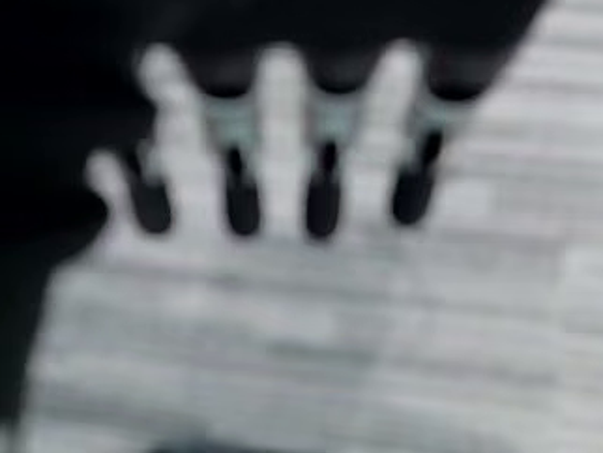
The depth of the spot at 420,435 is 52 cm.
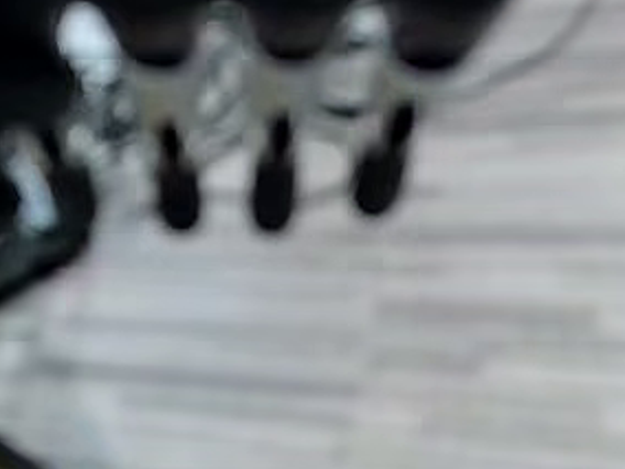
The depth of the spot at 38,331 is 86 cm.
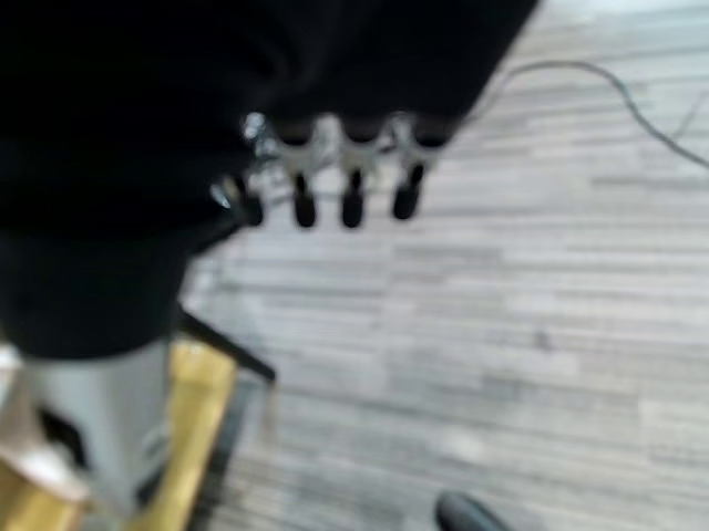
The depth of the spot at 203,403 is 58 cm.
